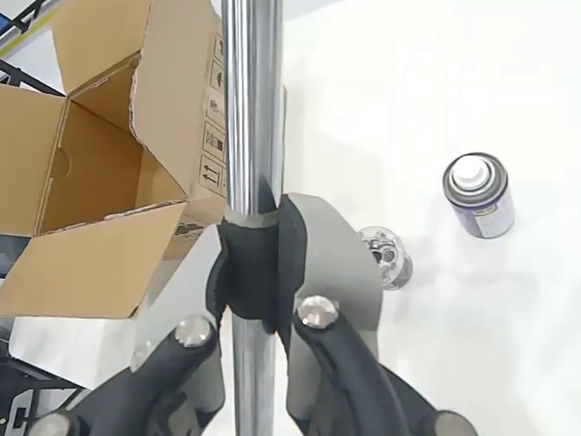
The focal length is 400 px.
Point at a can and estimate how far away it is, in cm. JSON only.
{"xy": [478, 195], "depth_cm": 28.4}
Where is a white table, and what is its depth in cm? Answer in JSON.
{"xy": [491, 46], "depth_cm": 40.4}
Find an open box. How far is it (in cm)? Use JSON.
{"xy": [99, 161], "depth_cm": 63.4}
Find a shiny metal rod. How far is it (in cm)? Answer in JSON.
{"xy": [250, 19], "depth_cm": 9.9}
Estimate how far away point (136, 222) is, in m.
0.400
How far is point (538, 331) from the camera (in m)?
0.319
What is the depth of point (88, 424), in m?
0.071
